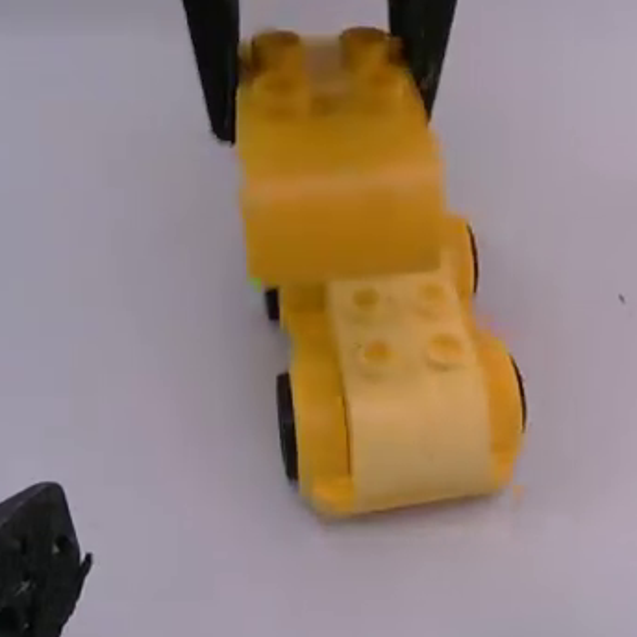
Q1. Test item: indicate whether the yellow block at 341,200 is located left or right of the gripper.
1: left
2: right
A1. 1: left

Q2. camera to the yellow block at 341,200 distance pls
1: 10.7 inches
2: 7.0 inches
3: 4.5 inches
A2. 3: 4.5 inches

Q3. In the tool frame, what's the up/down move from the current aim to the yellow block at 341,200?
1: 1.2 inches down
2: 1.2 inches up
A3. 2: 1.2 inches up

